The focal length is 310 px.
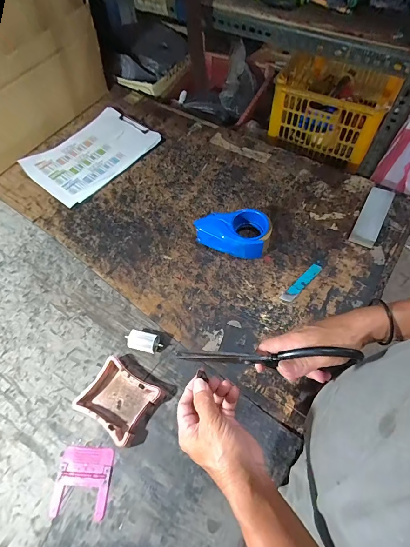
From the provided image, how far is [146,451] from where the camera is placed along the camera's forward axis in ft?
1.662

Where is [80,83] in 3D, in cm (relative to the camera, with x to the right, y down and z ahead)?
(-34.0, -51.7, 86.2)

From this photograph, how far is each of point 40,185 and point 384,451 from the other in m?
0.886

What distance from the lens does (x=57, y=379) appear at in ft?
1.886

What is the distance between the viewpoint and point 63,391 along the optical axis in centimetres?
56.3

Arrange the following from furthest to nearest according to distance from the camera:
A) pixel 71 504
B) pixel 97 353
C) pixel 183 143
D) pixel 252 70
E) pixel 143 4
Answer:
1. pixel 252 70
2. pixel 183 143
3. pixel 143 4
4. pixel 97 353
5. pixel 71 504

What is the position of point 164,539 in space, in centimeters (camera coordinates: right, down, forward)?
(-5.9, 39.1, 44.3)

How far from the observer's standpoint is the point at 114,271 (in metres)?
0.683

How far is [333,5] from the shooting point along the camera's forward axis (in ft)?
1.935

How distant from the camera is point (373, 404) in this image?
0.287 metres

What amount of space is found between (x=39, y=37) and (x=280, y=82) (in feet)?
1.877

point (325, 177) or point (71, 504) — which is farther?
point (325, 177)

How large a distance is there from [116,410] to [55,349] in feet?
0.576

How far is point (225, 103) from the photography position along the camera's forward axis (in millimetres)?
1016

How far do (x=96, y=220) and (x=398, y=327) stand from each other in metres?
0.663

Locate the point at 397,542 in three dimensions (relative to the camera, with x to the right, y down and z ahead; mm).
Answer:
(126, 177, 194)

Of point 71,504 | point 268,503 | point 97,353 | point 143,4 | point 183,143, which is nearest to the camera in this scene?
point 268,503

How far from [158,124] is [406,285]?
1321mm

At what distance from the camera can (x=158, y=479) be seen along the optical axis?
0.483 m

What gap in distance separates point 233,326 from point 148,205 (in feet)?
1.230

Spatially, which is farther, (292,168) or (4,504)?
(292,168)

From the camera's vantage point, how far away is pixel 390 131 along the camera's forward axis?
2.220 ft

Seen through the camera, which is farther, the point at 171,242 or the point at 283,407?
the point at 171,242
